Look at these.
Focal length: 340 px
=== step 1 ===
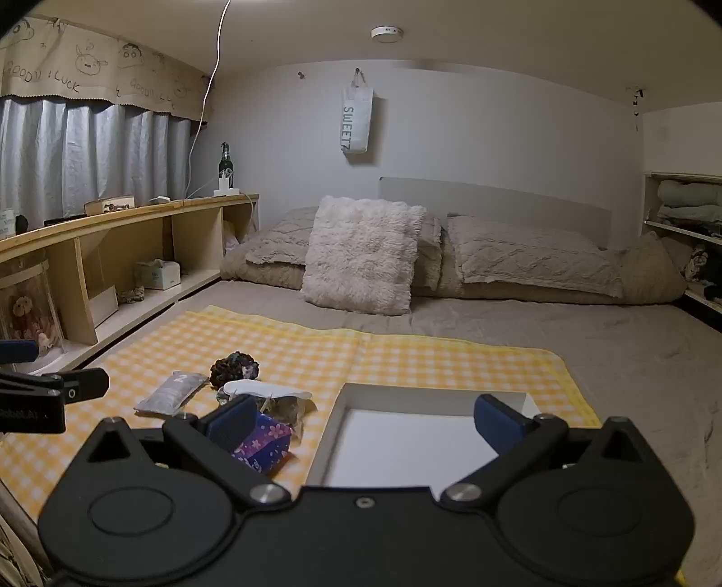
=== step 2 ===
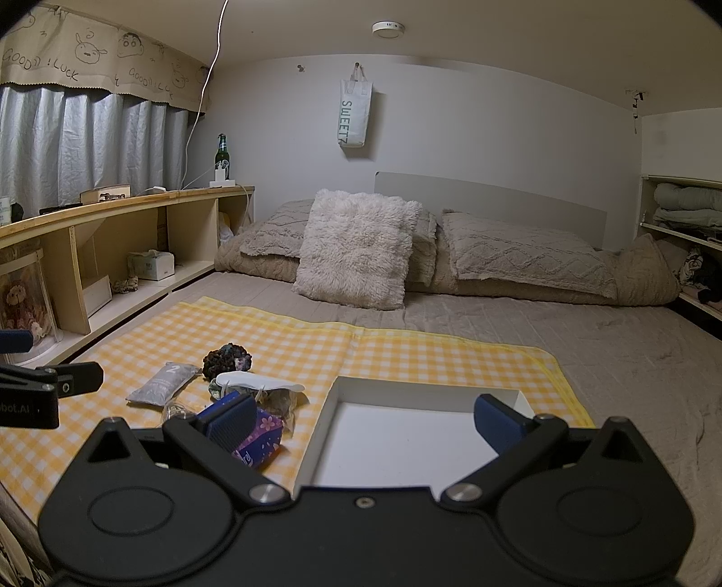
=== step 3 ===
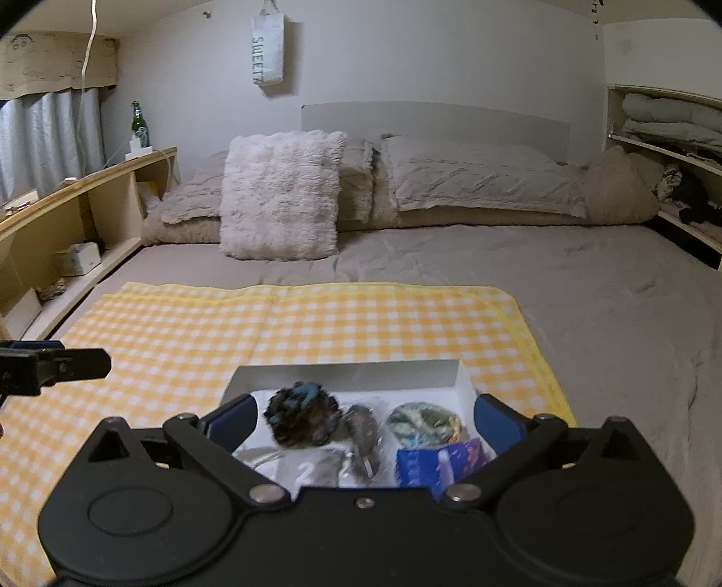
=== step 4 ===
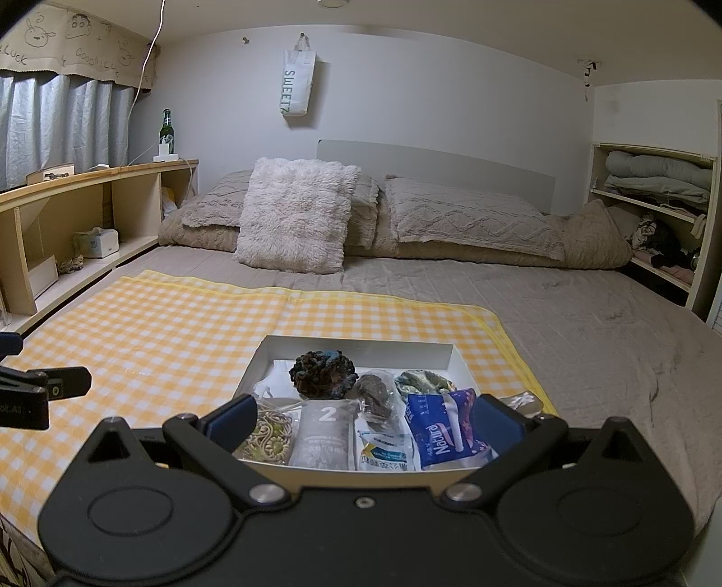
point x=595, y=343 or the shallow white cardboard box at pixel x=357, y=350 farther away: Point x=595, y=343.
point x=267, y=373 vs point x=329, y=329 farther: Point x=329, y=329.
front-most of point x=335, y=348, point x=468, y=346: Point x=335, y=348.
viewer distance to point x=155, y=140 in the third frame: 1.109 m.
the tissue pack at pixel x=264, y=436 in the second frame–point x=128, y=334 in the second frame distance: 0.492 m.
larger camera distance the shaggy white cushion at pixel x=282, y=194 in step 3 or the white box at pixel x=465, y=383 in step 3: The shaggy white cushion.
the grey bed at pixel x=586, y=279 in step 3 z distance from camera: 0.719 m.
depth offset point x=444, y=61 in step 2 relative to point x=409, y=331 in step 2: 0.312 m.
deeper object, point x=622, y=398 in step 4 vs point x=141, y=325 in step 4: Point x=141, y=325 in step 4.
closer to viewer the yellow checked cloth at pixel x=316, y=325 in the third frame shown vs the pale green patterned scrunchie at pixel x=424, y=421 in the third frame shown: The pale green patterned scrunchie.
